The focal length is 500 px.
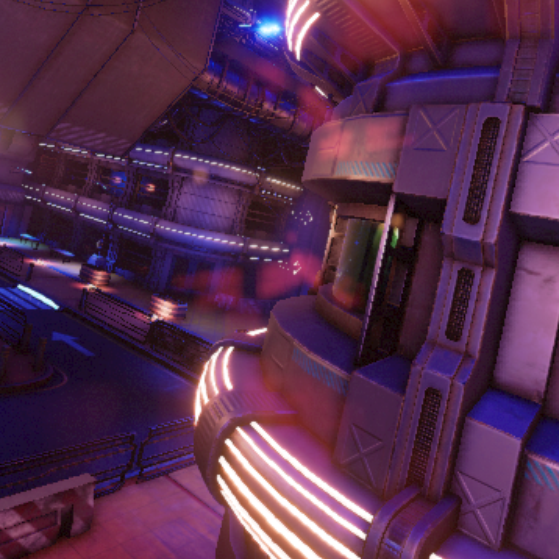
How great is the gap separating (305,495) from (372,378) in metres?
0.96

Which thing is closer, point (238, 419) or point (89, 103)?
point (238, 419)

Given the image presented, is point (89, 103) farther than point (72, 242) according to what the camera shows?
No

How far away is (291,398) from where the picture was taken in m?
5.12

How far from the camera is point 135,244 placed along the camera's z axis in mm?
35880

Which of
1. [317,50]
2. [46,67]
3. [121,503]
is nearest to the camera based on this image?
[317,50]

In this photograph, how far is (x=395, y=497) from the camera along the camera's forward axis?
3520 mm

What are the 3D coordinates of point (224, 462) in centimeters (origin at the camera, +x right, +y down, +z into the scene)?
(-45, 151, 458)

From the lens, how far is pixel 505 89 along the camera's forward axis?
133 inches

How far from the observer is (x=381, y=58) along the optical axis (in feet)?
15.9

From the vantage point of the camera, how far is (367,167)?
4.49m

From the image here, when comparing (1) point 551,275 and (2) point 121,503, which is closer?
(1) point 551,275

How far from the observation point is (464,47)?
13.3 feet

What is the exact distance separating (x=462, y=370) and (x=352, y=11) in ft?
10.8

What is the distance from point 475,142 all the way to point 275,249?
3273 cm

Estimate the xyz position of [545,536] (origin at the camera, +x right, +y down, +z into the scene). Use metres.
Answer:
(1.77, 1.67, 3.51)

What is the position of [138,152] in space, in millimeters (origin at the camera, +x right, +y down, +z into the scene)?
(-9685, -8931, 34210)

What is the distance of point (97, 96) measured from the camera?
51.0 feet

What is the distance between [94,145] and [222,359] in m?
13.8

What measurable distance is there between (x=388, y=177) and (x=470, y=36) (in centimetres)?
143

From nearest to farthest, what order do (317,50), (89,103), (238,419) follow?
(238,419) < (317,50) < (89,103)

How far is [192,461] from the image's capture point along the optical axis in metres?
13.6

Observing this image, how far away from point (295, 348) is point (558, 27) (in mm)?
3644
